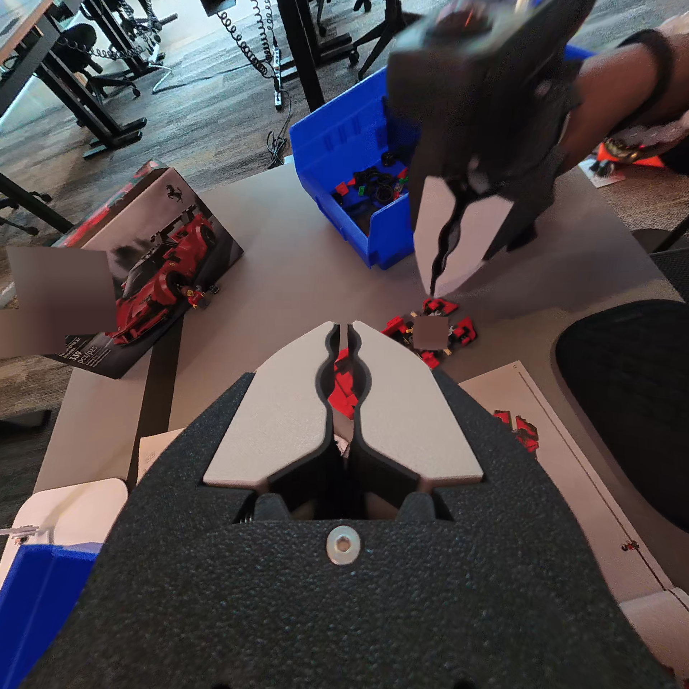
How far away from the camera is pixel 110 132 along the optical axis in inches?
96.89

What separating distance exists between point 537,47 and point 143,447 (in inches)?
18.42

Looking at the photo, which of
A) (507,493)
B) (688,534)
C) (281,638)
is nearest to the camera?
(281,638)

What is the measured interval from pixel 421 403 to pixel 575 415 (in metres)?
0.256

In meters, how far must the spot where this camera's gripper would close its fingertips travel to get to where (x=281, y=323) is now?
0.252

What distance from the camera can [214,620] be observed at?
4.2 cm

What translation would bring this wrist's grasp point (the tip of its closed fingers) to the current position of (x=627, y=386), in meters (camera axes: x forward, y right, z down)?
(0.094, 0.233, 0.043)

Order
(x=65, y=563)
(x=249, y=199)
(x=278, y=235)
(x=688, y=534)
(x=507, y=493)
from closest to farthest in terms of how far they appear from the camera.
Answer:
(x=507, y=493), (x=688, y=534), (x=65, y=563), (x=278, y=235), (x=249, y=199)

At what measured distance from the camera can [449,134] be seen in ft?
0.582

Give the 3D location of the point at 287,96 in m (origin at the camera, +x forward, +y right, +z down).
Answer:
(2.035, -0.398, -1.744)

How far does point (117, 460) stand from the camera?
0.360m

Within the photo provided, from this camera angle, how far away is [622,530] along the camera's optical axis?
0.217 m

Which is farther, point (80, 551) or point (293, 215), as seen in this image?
point (293, 215)

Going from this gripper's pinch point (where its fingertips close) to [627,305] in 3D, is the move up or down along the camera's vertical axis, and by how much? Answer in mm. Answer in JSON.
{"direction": "up", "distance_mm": 27}

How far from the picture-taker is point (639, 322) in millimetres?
255

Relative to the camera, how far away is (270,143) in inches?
72.57

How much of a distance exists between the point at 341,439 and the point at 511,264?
27.3 cm

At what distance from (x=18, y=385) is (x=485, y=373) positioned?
226.8cm

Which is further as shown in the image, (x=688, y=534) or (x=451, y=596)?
(x=688, y=534)

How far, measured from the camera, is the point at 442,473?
65 millimetres

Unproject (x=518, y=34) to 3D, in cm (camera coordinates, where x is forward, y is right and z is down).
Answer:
(9.9, 5.9, -10.6)

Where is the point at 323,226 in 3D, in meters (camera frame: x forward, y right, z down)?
(0.437, -0.032, -0.178)

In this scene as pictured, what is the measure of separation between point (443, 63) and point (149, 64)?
4.344m

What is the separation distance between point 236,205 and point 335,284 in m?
0.280

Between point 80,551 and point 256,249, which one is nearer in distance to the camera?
point 80,551

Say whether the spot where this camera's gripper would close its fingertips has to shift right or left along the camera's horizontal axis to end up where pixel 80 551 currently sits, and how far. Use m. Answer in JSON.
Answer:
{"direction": "left", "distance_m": 0.197}

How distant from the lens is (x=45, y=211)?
5.893 ft
